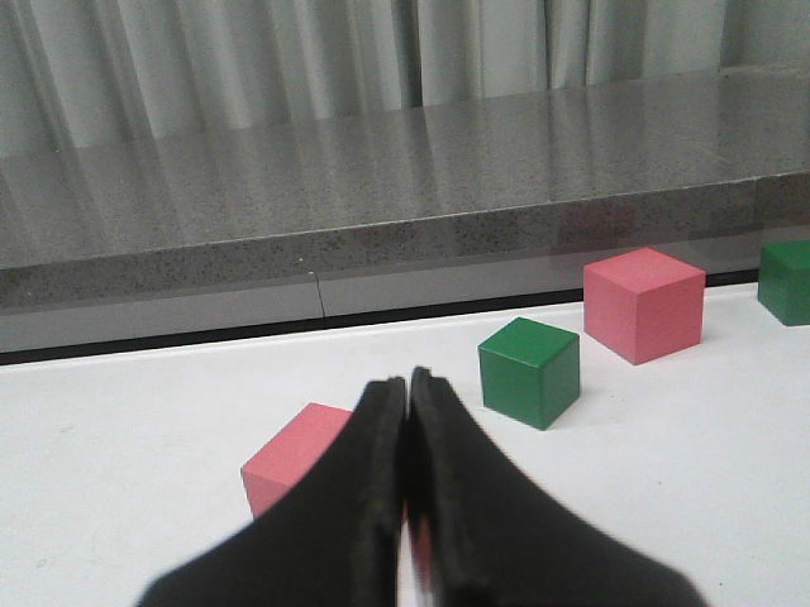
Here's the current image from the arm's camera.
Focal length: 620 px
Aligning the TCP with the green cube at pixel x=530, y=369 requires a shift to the right.
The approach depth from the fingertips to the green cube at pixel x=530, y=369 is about 10 in.
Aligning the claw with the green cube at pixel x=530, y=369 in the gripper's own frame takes 3 in to the right and 5 in down.
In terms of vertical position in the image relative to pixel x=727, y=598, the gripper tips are further up.
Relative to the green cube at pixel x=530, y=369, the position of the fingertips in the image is lower.
